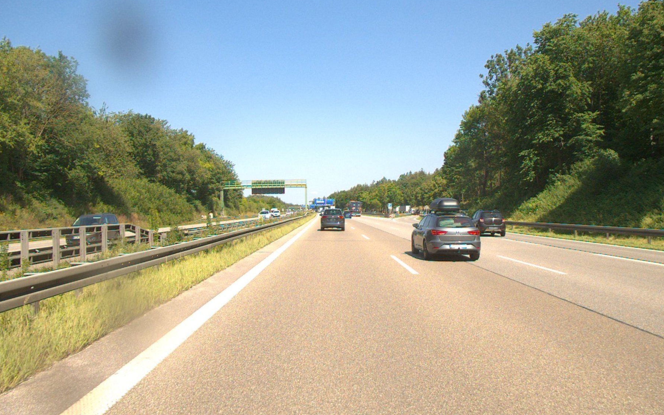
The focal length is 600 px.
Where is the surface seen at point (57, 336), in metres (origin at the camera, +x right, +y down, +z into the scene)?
(-2.85, 1.28, 6.27)

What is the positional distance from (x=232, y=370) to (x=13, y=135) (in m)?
50.0

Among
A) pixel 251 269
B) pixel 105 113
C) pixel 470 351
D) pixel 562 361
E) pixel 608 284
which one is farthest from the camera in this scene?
pixel 105 113

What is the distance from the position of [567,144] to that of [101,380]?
56.4 metres

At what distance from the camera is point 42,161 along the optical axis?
6329 centimetres

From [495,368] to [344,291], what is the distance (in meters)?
5.41

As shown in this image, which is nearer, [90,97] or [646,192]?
[646,192]

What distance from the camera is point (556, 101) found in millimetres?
55279

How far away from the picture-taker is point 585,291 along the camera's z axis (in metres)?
11.2

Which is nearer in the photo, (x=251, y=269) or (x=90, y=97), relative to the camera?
(x=251, y=269)

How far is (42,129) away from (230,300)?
59837 mm

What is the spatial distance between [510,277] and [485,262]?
364cm

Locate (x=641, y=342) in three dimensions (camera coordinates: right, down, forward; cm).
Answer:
(359, 149, 686)

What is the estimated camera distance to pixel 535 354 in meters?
6.22

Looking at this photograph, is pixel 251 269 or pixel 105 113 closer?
pixel 251 269

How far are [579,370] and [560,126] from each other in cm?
5309

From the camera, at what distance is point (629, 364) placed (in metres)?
5.86

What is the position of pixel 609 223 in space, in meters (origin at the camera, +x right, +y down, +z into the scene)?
(16.56, 0.88, 35.28)

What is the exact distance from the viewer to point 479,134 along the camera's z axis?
77.1 m

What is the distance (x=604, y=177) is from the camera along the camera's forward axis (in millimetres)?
42523

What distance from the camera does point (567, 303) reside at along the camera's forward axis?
9738mm

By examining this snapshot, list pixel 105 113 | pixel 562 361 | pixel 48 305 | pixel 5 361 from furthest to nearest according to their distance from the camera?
1. pixel 105 113
2. pixel 48 305
3. pixel 562 361
4. pixel 5 361

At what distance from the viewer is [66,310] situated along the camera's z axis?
695cm
